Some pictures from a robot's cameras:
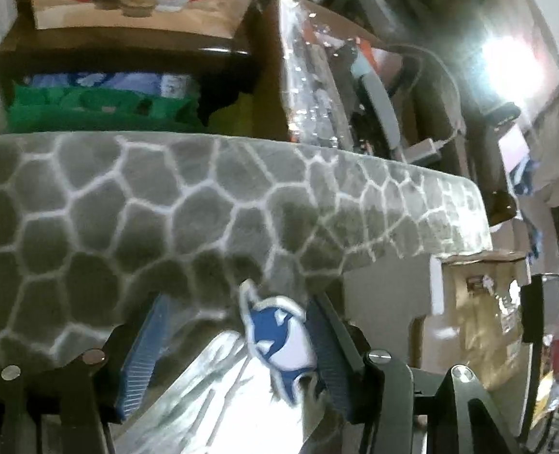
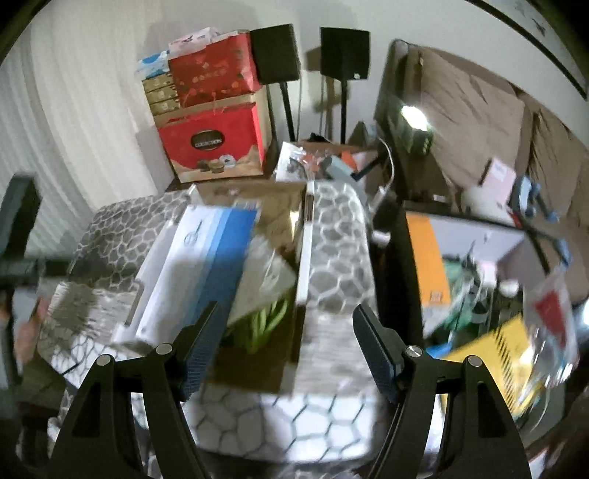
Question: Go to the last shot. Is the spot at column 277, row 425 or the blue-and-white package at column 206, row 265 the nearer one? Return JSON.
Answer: {"answer": "spot at column 277, row 425"}

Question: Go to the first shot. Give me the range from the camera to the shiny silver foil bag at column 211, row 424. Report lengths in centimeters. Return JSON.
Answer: {"answer_cm": 11.3}

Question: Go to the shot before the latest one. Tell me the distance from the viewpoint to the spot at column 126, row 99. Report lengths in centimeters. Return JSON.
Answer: {"answer_cm": 37.4}

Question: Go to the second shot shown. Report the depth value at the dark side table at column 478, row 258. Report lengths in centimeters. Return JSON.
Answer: {"answer_cm": 30.3}

